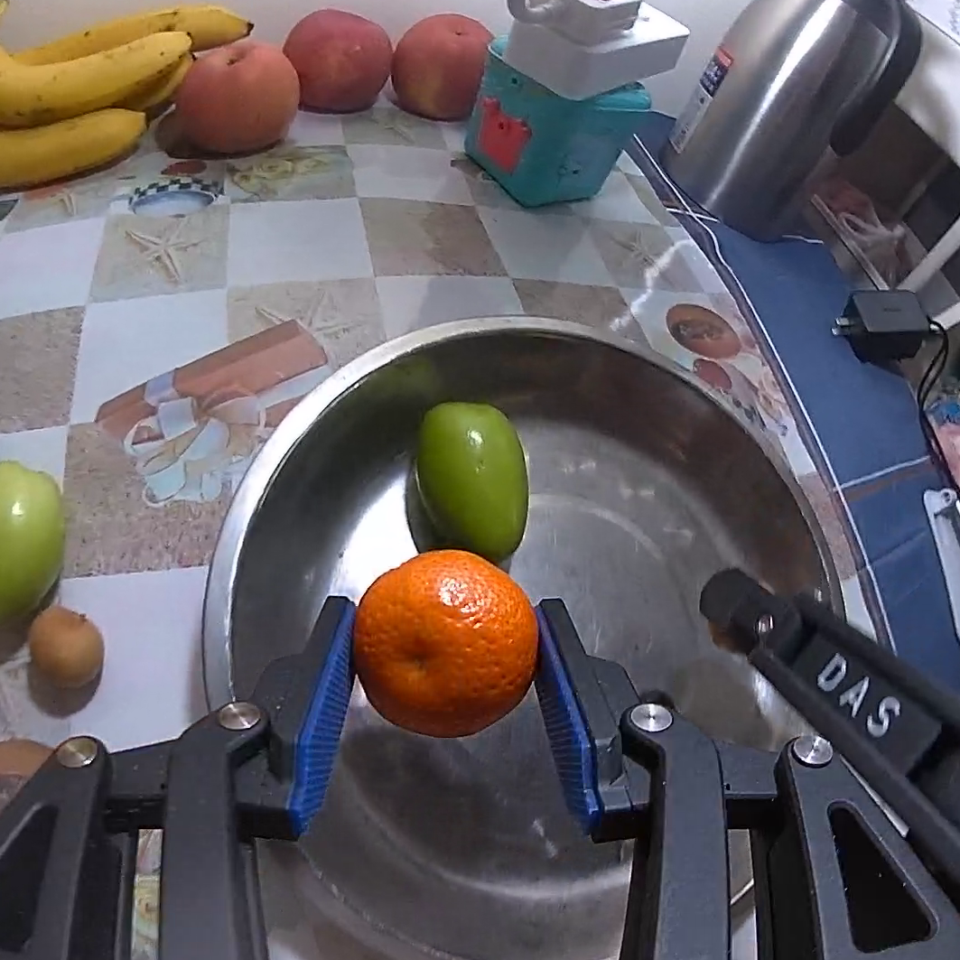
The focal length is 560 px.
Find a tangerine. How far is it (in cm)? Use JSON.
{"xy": [447, 657], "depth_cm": 9.5}
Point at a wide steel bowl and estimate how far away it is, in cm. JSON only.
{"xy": [248, 517], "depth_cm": 14.8}
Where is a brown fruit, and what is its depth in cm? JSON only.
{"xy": [68, 647], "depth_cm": 12.9}
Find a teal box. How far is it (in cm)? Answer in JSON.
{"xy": [555, 137], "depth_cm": 24.8}
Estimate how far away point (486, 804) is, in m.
0.15
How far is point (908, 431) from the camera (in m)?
0.30
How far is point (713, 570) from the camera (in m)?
0.21
